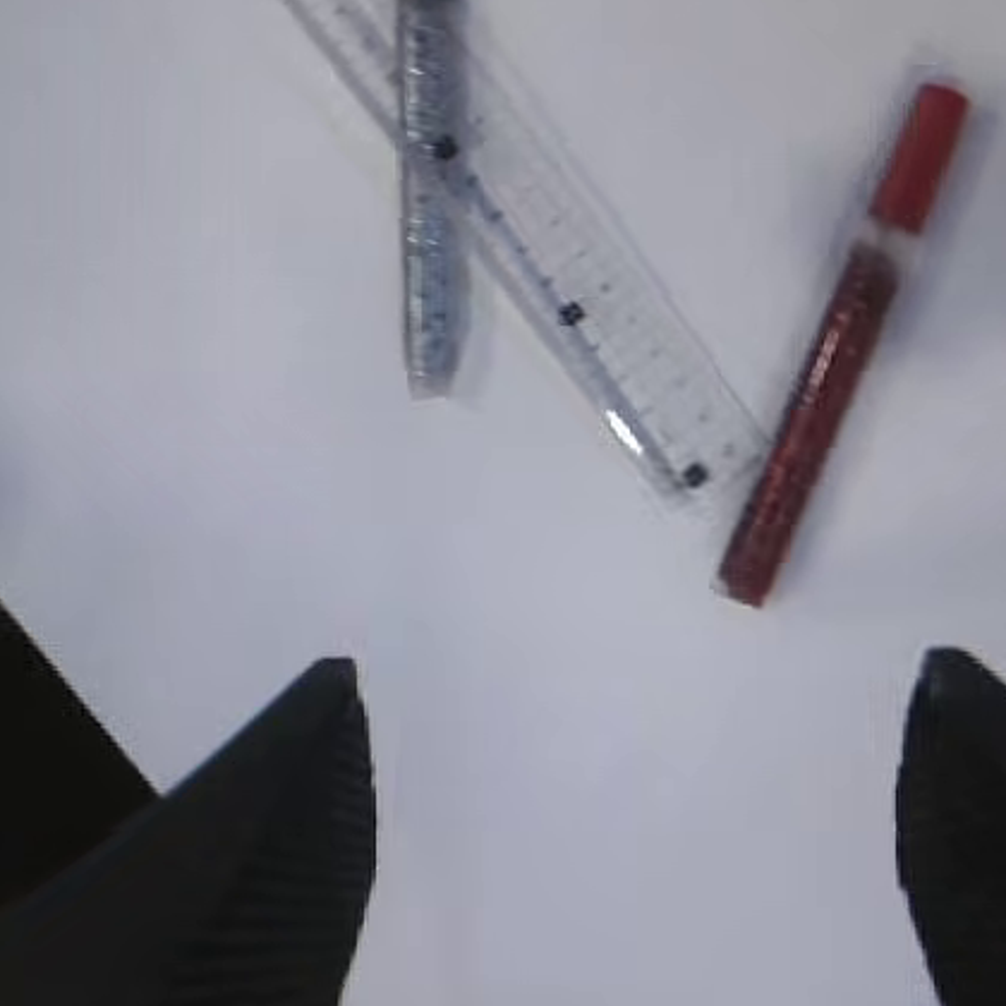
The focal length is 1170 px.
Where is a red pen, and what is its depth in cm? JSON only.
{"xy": [829, 379], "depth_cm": 28.1}
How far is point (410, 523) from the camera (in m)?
0.317
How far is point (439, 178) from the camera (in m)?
0.296
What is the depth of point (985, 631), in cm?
28.9
